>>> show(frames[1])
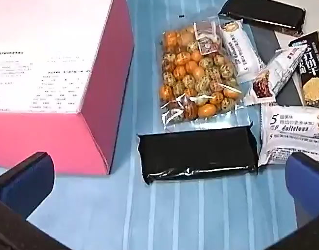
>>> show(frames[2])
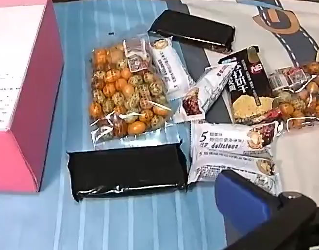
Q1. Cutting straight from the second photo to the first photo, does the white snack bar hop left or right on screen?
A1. right

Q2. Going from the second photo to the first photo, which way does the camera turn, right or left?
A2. left

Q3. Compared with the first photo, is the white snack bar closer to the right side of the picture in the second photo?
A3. no

